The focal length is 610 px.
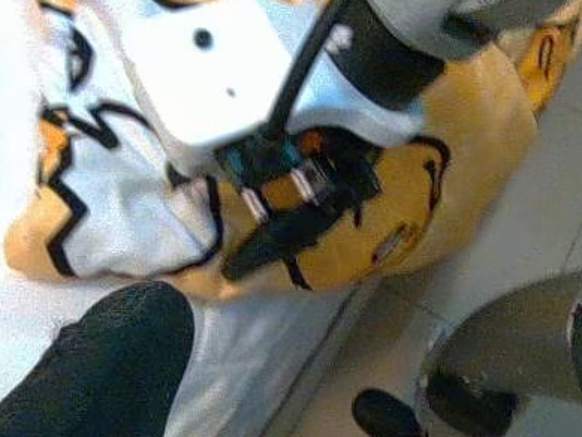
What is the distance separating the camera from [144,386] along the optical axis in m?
0.081

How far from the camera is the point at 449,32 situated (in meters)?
0.196

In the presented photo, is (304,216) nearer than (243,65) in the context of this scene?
No

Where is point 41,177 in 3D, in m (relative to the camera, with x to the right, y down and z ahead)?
(-0.112, -0.018, 0.285)

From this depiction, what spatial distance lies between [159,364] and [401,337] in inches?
32.04

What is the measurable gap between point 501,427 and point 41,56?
17.62 inches

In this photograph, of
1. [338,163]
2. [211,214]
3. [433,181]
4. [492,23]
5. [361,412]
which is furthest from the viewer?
[361,412]

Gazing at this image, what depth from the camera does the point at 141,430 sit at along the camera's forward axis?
79 mm

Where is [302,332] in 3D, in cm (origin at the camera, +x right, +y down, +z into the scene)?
(0.9, 8.0, 42.2)

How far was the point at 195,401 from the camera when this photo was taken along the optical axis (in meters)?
0.316

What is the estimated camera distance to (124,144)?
0.290m

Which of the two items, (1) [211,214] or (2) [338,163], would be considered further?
(1) [211,214]

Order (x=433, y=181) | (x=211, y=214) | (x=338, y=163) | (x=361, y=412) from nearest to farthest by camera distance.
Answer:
(x=338, y=163)
(x=211, y=214)
(x=433, y=181)
(x=361, y=412)

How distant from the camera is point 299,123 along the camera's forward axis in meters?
0.201

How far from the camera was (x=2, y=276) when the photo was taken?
0.275 m

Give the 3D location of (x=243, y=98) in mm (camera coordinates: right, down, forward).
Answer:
(-14, -36, 192)

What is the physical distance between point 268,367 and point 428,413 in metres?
0.238

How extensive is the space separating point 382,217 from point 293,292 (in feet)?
0.223

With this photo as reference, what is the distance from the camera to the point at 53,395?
0.223 feet

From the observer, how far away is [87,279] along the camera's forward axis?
0.914 ft

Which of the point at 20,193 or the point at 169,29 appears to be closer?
the point at 169,29

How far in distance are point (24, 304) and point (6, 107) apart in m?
0.100

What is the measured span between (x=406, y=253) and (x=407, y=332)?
1.735 ft
